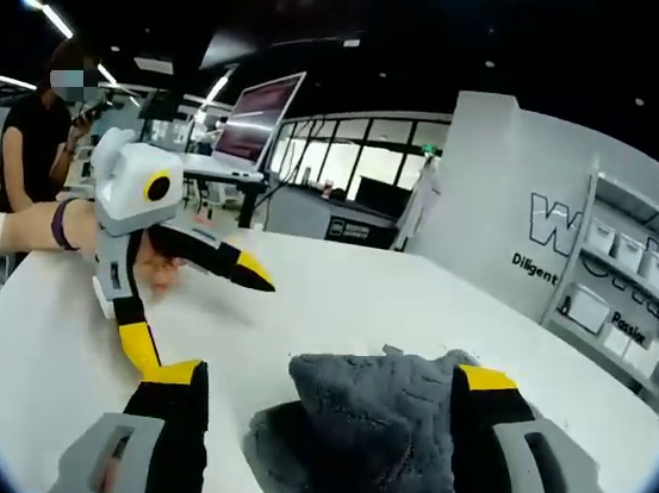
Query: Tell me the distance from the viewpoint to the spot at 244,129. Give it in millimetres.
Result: About 559mm.
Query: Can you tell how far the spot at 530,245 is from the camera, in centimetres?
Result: It's roughly 186.5cm from the lens.
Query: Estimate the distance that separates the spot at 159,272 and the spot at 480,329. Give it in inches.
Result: That's roughly 22.3in.
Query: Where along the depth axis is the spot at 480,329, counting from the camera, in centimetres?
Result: It's about 44.5cm away.
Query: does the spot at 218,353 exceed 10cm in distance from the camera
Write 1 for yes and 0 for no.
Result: 1
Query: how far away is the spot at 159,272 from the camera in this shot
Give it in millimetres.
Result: 215mm or so.
